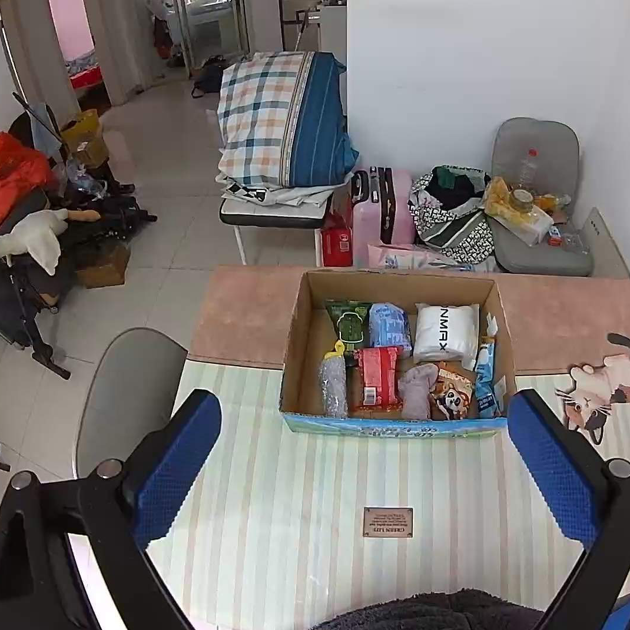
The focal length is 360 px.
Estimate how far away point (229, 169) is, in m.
1.244
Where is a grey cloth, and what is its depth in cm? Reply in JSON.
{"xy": [416, 391], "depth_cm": 53.9}
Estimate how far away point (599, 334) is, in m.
0.650
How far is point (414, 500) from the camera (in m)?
0.475
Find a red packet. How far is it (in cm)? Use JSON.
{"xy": [376, 379], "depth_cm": 54.9}
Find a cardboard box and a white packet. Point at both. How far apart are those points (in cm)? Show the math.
Cardboard box: pixel (399, 425), depth ≈ 45.2 cm
White packet: pixel (446, 332), depth ≈ 58.4 cm
Gap in the image plane ≈ 14.0 cm
Depth gap = 58.4 - 45.2 = 13.2 cm
Straight-line distance = sqrt(gap in the image plane^2 + depth gap^2) = sqrt(14.0^2 + 13.2^2) = 19.2 cm
